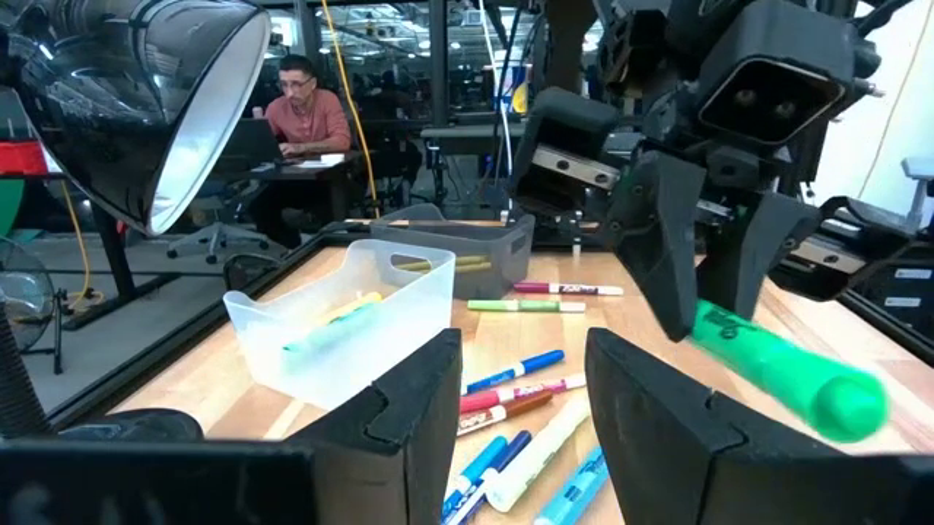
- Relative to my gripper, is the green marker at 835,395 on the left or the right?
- My answer: right.
